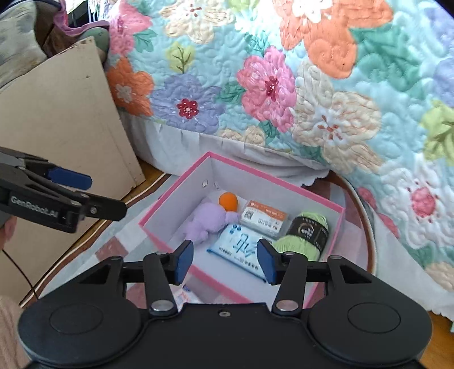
From the camera's view, does the green yarn ball at <306, 236> sit to the right or to the left of the purple plush toy?
right
Would a person carrying the green yarn ball at <306, 236> over to the pink-rimmed box at <176, 183> have to move it toward the right or the left side of the photo?
left
To reach the white-and-orange packet, which way would the pink-rimmed box at <176, 183> need to slide across the image, right or left?
right
